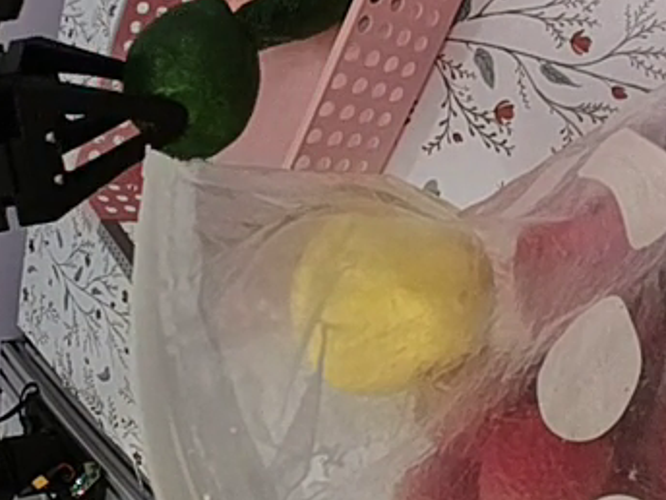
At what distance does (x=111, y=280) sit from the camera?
1.937 ft

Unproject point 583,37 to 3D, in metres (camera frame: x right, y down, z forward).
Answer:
(0.122, -0.098, 0.291)

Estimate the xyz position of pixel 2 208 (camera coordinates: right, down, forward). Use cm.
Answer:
(-14.5, -1.8, 26.6)

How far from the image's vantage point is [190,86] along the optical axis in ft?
0.962

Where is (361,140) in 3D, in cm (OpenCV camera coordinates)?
(1.5, -5.7, 34.3)

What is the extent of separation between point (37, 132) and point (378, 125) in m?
0.173

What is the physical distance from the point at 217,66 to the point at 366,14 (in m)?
0.073

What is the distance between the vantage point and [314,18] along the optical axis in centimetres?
36.6

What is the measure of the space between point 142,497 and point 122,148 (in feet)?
1.257

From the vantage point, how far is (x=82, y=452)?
0.625 m

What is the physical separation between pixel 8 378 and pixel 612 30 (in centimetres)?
80.4

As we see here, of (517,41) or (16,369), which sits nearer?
(517,41)

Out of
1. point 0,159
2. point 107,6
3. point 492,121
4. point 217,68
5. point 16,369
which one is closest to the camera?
point 0,159

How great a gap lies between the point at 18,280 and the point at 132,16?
0.510m

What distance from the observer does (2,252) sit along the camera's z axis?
0.772m

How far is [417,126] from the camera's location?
1.177 ft

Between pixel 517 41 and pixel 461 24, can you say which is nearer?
pixel 517 41

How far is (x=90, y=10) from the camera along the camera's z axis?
24.81 inches

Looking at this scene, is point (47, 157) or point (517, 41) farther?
point (517, 41)

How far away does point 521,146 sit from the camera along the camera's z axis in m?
0.316

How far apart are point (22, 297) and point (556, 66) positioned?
2.248 ft

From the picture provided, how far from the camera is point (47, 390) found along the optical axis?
27.14 inches

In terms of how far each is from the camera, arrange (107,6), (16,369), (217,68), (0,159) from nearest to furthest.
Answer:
(0,159) → (217,68) → (107,6) → (16,369)
